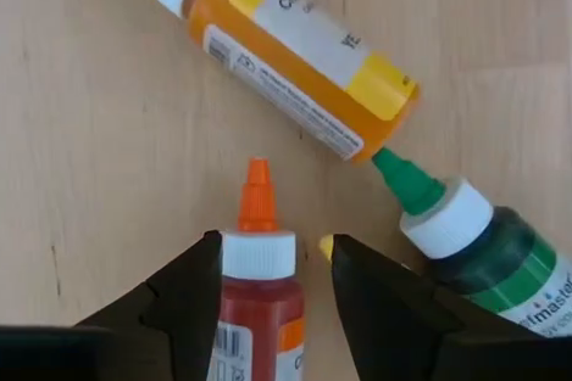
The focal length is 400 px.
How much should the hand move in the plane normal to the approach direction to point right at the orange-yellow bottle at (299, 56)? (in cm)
Right 0.8 cm; up 5.0 cm.
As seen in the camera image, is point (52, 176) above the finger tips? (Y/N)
Y.
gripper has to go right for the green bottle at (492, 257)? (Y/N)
Y.
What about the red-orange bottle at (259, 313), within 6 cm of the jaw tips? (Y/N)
Y.
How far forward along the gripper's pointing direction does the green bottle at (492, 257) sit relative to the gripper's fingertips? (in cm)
1.2 cm.
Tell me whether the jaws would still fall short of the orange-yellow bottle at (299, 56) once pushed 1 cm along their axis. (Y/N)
Y.
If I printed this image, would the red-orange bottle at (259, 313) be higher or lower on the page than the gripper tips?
Lower.
